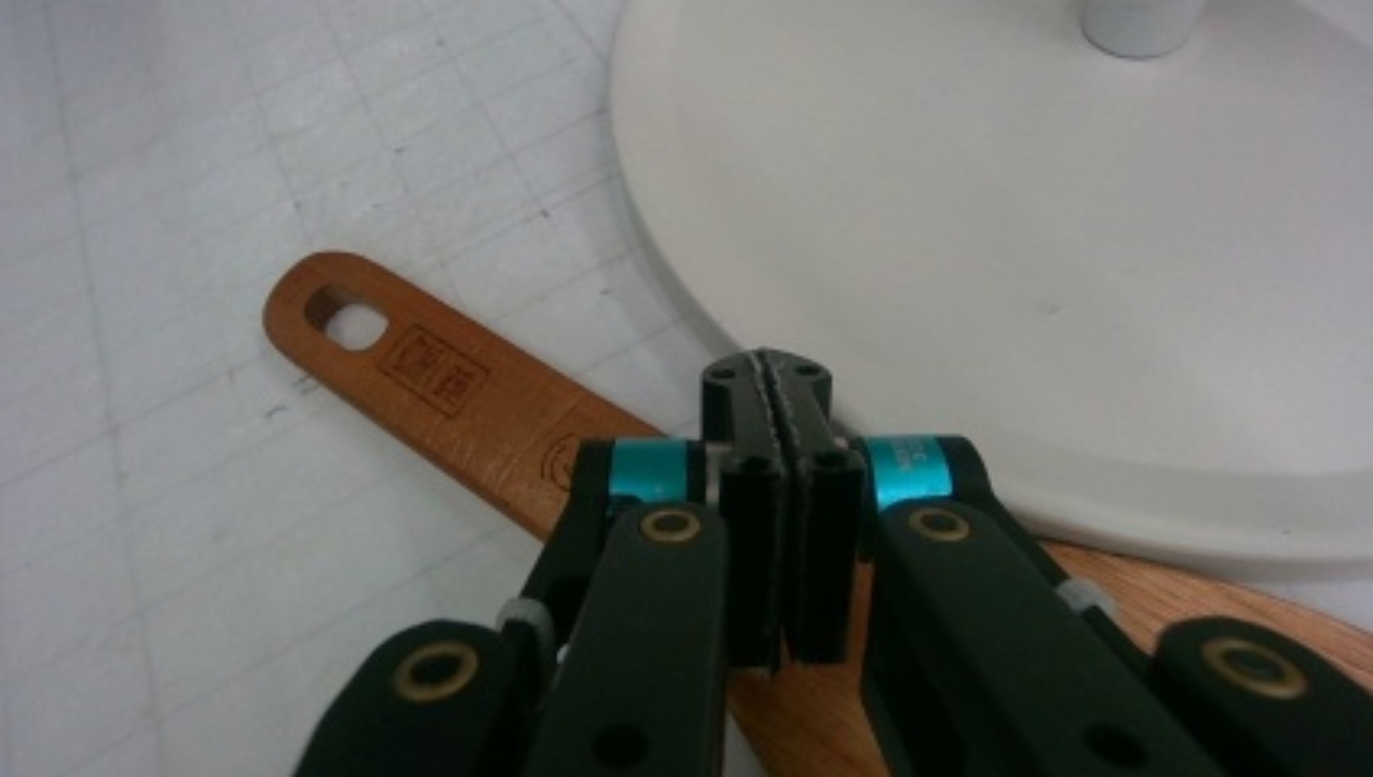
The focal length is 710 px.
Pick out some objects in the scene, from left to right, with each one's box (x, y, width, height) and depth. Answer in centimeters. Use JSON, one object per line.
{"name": "brown wooden spatula", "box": [262, 253, 1111, 524], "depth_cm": 11.9}
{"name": "white round plate", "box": [612, 0, 761, 580], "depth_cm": 11.2}

